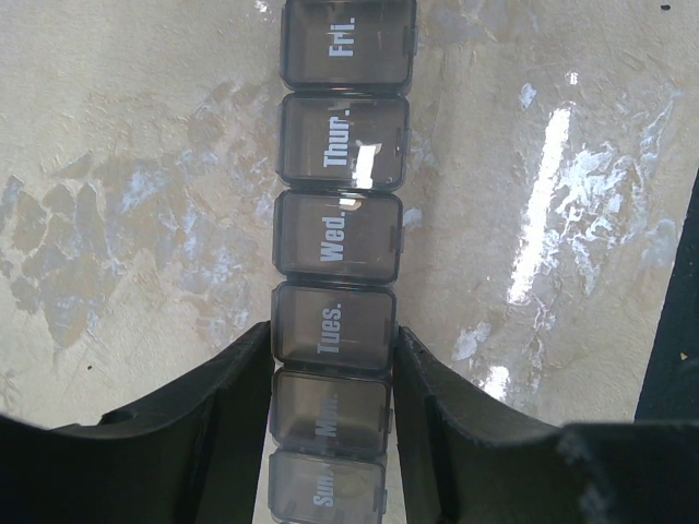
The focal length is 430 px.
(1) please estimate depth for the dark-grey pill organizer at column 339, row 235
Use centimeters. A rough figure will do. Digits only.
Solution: 13
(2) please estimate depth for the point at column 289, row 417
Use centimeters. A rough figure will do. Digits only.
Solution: 14
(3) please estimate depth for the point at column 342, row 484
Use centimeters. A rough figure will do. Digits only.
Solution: 14
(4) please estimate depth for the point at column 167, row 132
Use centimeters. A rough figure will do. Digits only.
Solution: 20
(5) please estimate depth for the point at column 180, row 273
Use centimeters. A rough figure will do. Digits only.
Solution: 20
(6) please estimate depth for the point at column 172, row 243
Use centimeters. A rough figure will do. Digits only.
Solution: 20
